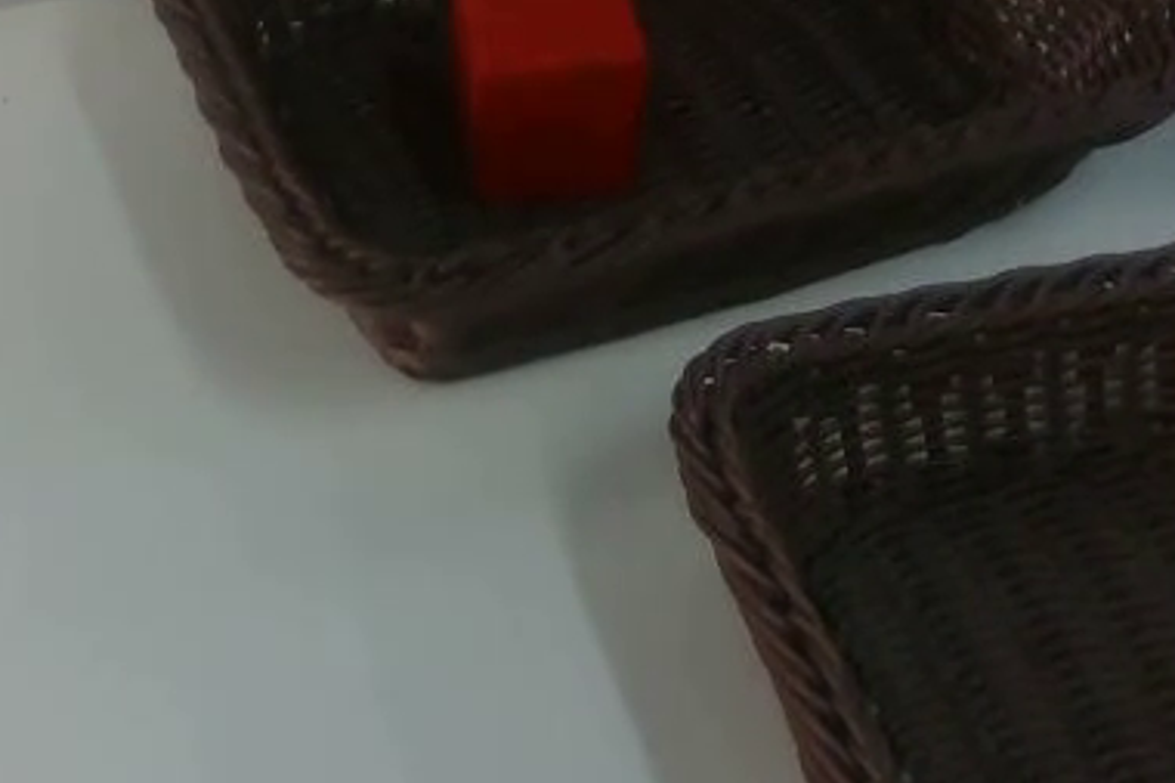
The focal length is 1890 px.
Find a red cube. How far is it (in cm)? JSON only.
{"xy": [551, 38], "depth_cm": 53.8}
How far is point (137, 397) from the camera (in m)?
0.551
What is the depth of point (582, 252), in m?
0.493
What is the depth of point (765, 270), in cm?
55.1
